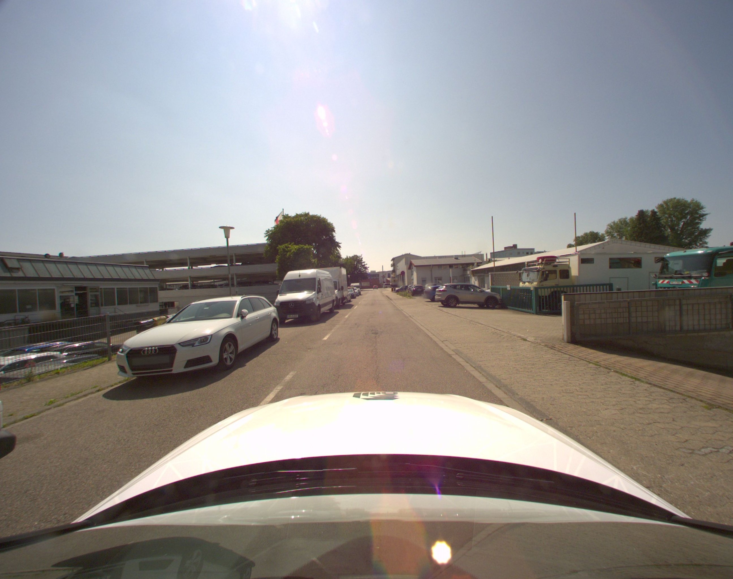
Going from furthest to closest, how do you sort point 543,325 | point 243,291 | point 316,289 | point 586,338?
point 243,291
point 316,289
point 543,325
point 586,338

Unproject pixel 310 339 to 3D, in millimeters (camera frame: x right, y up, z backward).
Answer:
(-1946, -1642, -8793)

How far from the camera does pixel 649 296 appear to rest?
673 cm

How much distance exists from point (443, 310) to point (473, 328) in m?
6.49

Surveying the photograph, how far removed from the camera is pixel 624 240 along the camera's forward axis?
2536cm

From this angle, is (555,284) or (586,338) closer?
(586,338)

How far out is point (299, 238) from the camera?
3465 centimetres

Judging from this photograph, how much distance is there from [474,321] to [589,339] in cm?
481

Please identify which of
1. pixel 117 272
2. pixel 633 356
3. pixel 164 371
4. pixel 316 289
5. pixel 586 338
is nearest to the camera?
pixel 164 371

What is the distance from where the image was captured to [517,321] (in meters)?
11.8

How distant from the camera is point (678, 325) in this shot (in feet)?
21.9

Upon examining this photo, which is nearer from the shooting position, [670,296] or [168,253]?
[670,296]

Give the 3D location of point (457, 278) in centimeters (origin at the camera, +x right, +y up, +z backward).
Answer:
(1795, 195, -5704)

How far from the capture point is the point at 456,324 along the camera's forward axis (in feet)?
35.4

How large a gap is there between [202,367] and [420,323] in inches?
330

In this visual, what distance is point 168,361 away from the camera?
4.70 meters

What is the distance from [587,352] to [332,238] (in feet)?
112

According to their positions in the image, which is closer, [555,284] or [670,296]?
[670,296]

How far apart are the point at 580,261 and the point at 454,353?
1351 cm

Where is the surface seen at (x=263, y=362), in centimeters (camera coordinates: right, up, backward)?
(-253, -172, -644)

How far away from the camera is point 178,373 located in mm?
4648

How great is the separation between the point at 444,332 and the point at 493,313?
7147 millimetres

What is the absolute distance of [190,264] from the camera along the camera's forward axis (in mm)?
50623
